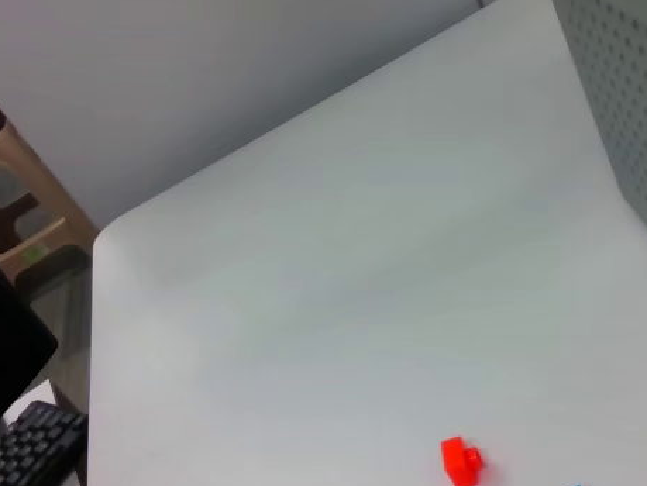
the point at 432,64 camera range (millimeters) = 673
measured depth of the point at 13,181 (millimeters) = 2672
viewer distance to the point at 186,366 (millimeters) = 518
which farther the point at 250,327 vs the point at 391,396 = point at 250,327
deeper object, the point at 31,138 vs the point at 520,165 = point at 31,138
the point at 391,396 to the point at 432,64 dist (millimeters) = 342
the point at 13,181 to the point at 520,165 straight line (millimeters) = 2410
